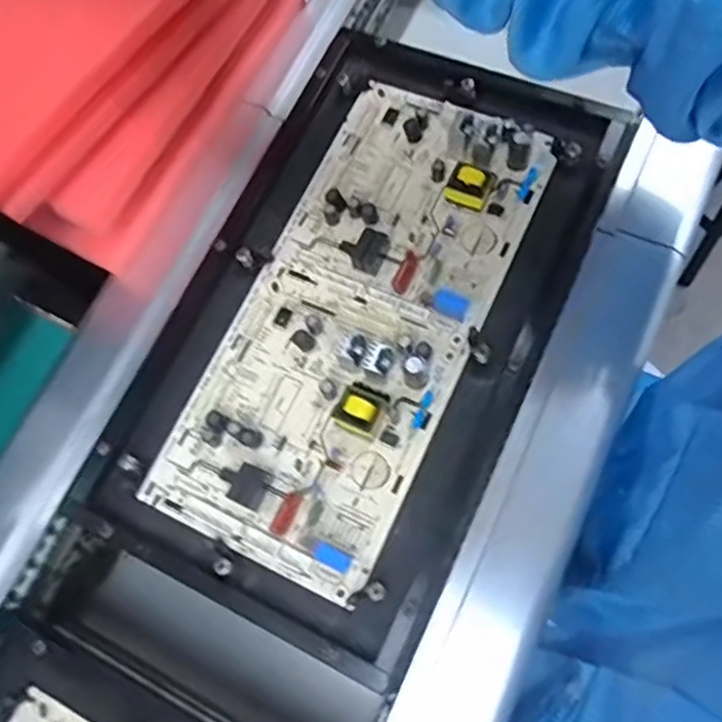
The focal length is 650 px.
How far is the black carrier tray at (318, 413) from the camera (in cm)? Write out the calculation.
Opposite edges: (477, 66), (188, 698)
Physical span ≈ 38.3 cm
Apparent span = √((477 - 188)² + (698 - 66)²) = 695 px
Depth = focal length × physical span / apparent span = 650 × 38.3 / 695 = 35.8 cm
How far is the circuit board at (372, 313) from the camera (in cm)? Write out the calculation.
Opposite edges: (481, 112), (247, 560)
Physical span ≈ 27.8 cm
Apparent span = √((481 - 247)² + (560 - 112)²) = 505 px
Depth = focal length × physical span / apparent span = 650 × 27.8 / 505 = 35.8 cm
